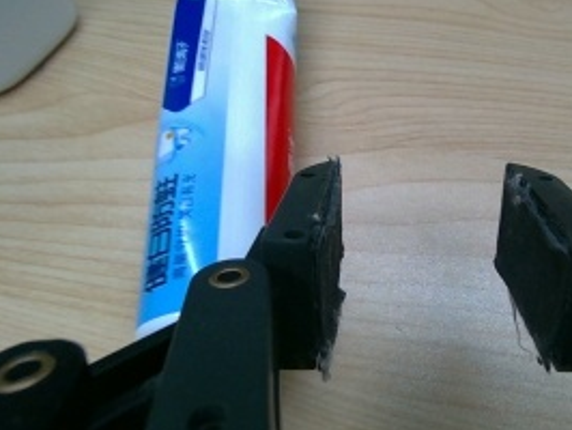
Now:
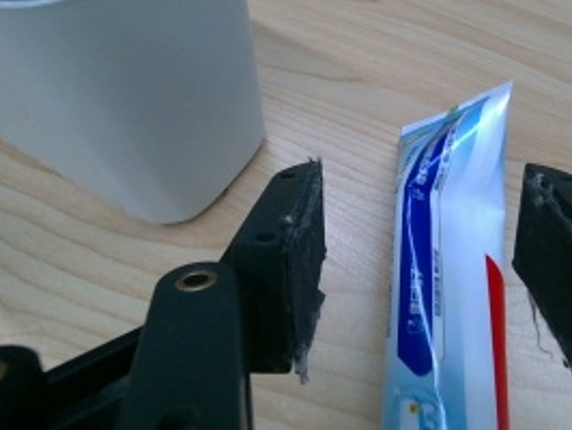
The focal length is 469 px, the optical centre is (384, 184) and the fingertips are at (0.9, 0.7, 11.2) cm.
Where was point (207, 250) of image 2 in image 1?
[24, 117]
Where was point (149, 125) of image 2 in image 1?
out of view
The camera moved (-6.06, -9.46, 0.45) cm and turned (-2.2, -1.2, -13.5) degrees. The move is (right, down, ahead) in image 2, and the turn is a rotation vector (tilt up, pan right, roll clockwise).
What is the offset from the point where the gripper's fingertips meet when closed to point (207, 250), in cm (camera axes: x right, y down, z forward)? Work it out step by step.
In image 1: (24, 117)
Lens distortion: small
With the camera's turn undone = (24, 117) rotated by (2.2, 1.2, 13.5) degrees = (63, 19)
Parallax in y = 19 - 250 = -231 px
Pixels from centre = 19 - 184 = -165 px
Depth = (focal length * move down - pixels from centre * move ahead) / parallax = (469 * (-9.46) - (-165) * 0.45) / (-231) = (-4436.74 - (-74.25)) / (-231) = -4362.49 / (-231) = 18.9 cm
Right of the camera = (x - centre x) * depth / focal length = (207 - 384) * 18.9 / 469 = -7.1 cm
Down from the camera = (y - centre y) * depth / focal length = (250 - 184) * 18.9 / 469 = 2.7 cm
Offset = (right, down, depth) - fingertips = (-7.1, 2.7, 18.9) - (0.9, 0.7, 11.2) = (-8.0, 2.0, 7.7) cm
Would closing now pinch that exact spot? no
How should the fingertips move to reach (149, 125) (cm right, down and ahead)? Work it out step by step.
In image 1: out of view, so can't triangulate
Estimated depth: about 13.8 cm
Right of the camera = (x - centre x) * depth / focal length = (149 - 384) * 13.8 / 469 = -6.9 cm
Down from the camera = (y - centre y) * depth / focal length = (125 - 184) * 13.8 / 469 = -1.7 cm
Offset = (right, down, depth) - fingertips = (-6.9, -1.7, 13.8) - (0.9, 0.7, 11.2) = (-7.8, -2.4, 2.6) cm
Would closing now pinch that exact spot? no
